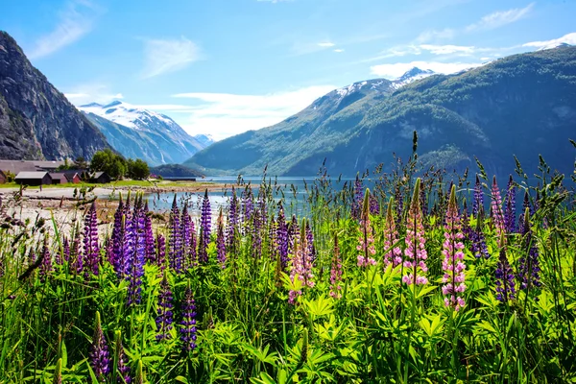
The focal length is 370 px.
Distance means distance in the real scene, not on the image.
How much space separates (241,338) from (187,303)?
2.25 feet

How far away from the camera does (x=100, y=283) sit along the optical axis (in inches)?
191

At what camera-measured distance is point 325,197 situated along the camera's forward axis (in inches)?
439

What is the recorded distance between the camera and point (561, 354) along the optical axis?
9.34 ft

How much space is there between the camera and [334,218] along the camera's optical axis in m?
12.2

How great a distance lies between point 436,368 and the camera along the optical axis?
2816 mm

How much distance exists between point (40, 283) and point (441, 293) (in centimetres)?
545

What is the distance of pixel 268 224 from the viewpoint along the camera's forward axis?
7406 mm

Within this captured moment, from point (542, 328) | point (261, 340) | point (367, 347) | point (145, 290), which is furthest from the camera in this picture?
point (145, 290)

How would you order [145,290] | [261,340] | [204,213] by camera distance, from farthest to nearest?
[204,213], [145,290], [261,340]

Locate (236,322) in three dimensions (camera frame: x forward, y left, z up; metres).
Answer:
(4.34, 0.60, -1.52)

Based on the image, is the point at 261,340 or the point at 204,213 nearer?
the point at 261,340

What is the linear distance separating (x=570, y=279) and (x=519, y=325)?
72.0 inches

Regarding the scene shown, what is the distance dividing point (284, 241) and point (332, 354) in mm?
3913

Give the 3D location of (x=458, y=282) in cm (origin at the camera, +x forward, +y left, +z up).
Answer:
(310, -142, -76)

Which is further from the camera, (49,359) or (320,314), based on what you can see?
(49,359)

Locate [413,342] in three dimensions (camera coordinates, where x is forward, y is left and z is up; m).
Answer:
(2.78, -0.94, -1.12)

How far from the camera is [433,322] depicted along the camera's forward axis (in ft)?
9.27

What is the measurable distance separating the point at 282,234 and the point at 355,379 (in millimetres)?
3955

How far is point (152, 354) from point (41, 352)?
4.29 feet

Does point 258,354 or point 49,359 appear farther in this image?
point 49,359

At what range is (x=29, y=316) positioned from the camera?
4699 mm

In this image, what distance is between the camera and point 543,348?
3152 mm
